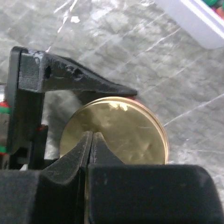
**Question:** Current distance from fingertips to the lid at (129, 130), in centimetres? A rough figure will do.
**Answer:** Approximately 3 centimetres

